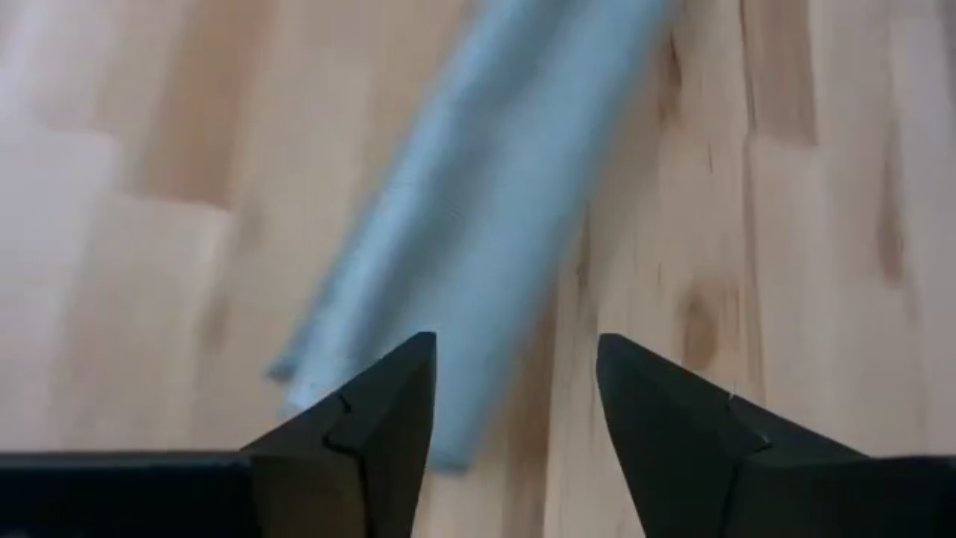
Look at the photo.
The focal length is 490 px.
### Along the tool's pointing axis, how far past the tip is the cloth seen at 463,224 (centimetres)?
About 9.3 centimetres.

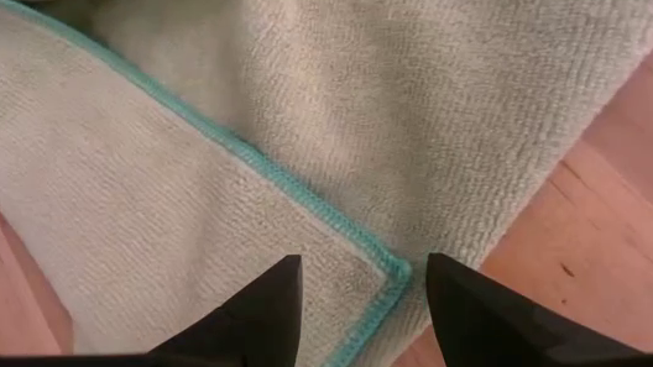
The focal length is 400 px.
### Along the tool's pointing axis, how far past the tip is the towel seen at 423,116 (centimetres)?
About 2.9 centimetres.

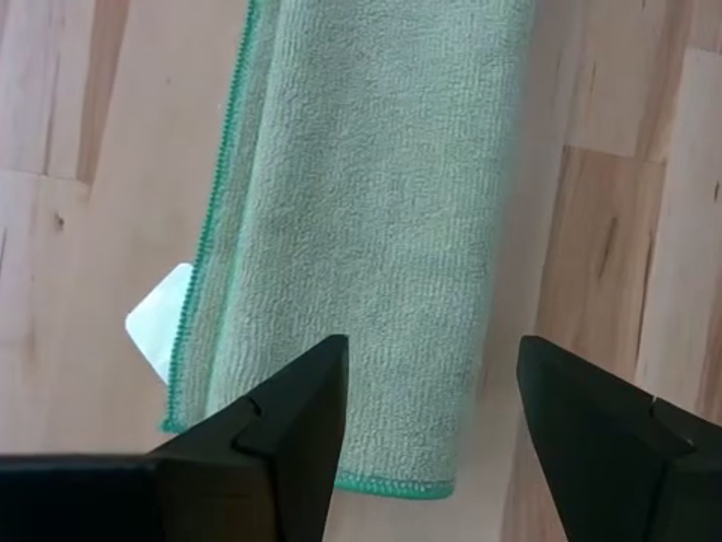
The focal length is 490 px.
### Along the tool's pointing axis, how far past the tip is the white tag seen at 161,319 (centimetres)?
About 6.8 centimetres.

